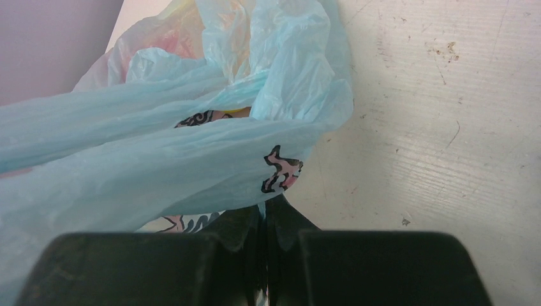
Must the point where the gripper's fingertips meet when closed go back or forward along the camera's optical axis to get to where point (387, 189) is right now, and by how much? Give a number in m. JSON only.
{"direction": "forward", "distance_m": 0.056}

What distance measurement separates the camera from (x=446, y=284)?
0.096 ft

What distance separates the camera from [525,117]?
17.1 cm

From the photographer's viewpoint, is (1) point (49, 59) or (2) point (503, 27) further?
(1) point (49, 59)

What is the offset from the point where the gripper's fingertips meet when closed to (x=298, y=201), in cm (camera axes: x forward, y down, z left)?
(9.2, 2.4, -2.9)

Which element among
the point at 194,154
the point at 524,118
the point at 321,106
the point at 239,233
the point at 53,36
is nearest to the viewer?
the point at 239,233

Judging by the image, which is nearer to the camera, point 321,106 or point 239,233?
point 239,233

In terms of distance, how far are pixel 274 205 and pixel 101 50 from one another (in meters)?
0.567

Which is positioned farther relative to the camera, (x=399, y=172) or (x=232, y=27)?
(x=232, y=27)

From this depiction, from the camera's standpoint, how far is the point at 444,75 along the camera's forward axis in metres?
0.199

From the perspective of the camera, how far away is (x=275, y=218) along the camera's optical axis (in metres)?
0.091

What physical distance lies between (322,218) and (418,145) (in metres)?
0.092

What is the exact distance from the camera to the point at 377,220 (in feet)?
0.672

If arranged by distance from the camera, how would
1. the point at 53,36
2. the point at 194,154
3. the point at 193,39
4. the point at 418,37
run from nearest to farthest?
the point at 194,154, the point at 418,37, the point at 193,39, the point at 53,36

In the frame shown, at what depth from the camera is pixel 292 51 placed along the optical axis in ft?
0.503

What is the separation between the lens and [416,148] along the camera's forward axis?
0.200 m

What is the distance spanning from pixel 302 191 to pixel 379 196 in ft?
0.208

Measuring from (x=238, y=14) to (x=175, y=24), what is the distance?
70 millimetres

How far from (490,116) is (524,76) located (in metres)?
0.030

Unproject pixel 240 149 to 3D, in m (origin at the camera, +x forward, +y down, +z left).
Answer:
(0.121, -0.001, 0.012)

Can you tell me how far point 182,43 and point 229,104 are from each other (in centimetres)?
11.9

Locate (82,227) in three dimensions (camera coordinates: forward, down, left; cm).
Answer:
(12.9, 3.5, 8.8)

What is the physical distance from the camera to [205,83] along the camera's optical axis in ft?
0.696

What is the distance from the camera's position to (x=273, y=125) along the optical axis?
0.426 ft

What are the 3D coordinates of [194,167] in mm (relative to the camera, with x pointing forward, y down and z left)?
(122, 6, 32)

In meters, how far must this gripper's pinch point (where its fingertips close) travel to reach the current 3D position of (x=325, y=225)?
0.099

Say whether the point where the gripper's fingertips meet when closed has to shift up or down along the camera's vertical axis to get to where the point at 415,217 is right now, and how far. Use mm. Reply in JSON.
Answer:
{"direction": "down", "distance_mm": 27}
